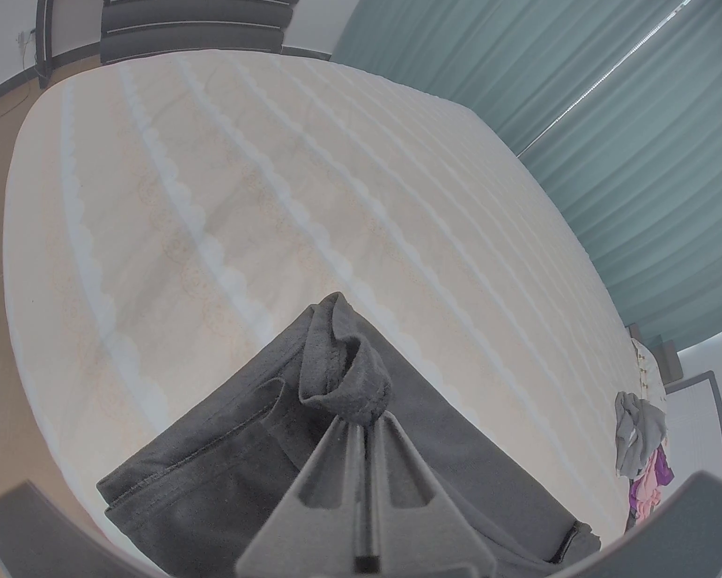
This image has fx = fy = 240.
When point (559, 254) and point (171, 269) are compared by camera distance, the farther is point (559, 254).
Point (240, 277) lies at roughly 15 cm from the camera.
Straight-line distance, point (534, 181) to point (468, 131): 48 cm.
Looking through the camera, point (534, 181) is about 88 cm away.
Looking through the camera, point (581, 259) is about 73 cm away.
Relative to the camera, point (518, 271) sits at a depth of 34 cm.
The distance separating point (518, 271) and point (581, 259) is roughly 72 cm.
The scene depth at point (468, 131) is 66 cm.
